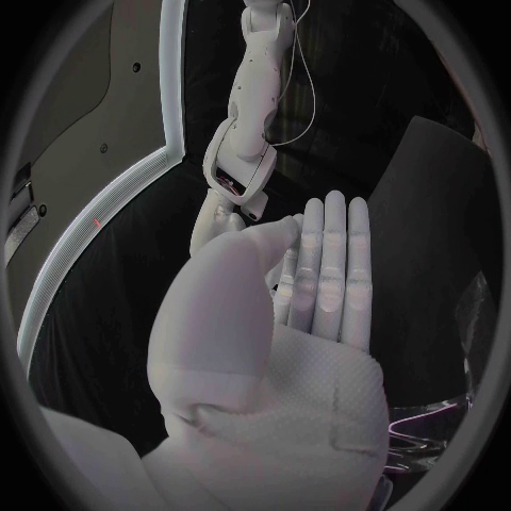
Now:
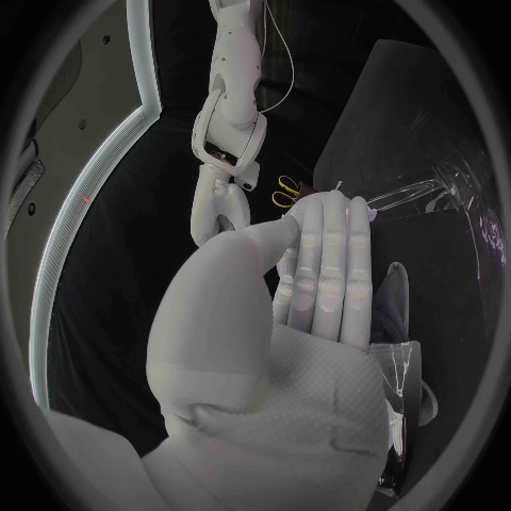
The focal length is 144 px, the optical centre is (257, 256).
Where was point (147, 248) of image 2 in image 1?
[146, 300]
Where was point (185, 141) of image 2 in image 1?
[199, 191]
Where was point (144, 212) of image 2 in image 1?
[149, 260]
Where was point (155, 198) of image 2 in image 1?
[163, 249]
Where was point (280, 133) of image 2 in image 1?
[297, 203]
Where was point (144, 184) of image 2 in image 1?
[154, 229]
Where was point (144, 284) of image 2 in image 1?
[137, 337]
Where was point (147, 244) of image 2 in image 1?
[147, 296]
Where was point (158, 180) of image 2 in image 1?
[168, 229]
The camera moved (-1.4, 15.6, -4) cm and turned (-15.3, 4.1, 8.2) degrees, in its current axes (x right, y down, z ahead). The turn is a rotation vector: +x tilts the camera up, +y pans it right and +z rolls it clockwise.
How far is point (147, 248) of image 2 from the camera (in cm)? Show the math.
In image 1: (146, 300)
Lens distortion: too large to triangulate
Depth: about 72.5 cm
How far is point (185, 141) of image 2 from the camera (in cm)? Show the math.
In image 1: (199, 191)
Lens distortion: too large to triangulate
Depth: about 99.8 cm
